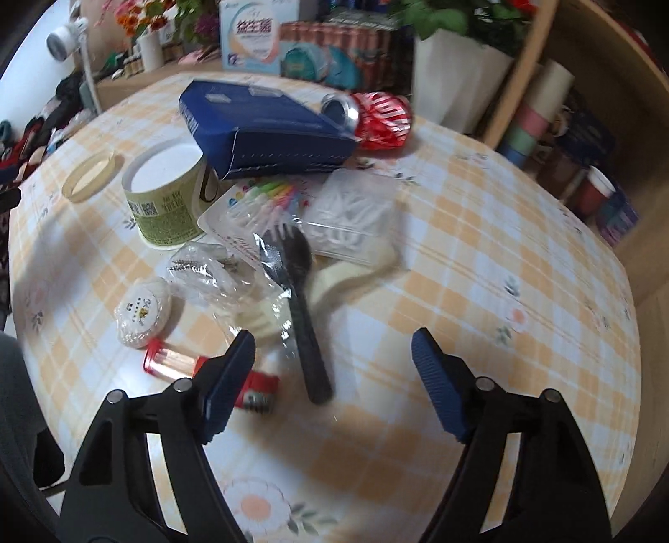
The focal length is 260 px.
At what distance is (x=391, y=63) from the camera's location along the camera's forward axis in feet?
1.296

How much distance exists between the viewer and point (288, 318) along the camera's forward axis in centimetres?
14.0

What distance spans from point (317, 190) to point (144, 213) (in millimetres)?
139

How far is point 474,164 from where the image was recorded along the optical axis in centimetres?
29.0

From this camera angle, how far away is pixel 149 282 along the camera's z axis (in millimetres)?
136

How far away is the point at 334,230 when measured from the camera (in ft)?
0.560

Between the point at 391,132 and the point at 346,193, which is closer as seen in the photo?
the point at 346,193

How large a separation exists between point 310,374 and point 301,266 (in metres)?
0.060

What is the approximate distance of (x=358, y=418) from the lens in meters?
0.126

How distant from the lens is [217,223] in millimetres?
143

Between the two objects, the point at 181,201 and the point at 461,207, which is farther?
the point at 461,207

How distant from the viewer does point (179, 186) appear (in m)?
0.139

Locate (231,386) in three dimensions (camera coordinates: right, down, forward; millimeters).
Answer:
(-37, 43, 81)

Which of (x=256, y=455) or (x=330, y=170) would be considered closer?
(x=256, y=455)

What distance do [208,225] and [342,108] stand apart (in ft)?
0.573

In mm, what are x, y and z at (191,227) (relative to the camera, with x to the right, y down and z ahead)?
(-105, -30, 166)

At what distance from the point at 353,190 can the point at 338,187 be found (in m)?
0.012

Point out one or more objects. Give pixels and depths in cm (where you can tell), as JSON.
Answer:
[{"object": "red lighter", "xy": [262, 384], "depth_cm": 12.2}, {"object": "cup", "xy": [167, 201], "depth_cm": 14.0}, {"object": "black plastic fork", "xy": [299, 301], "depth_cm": 13.9}, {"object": "can", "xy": [376, 117], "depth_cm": 25.6}, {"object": "round white packet", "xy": [142, 312], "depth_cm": 12.4}, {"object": "clear toothpick box", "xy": [351, 217]}]
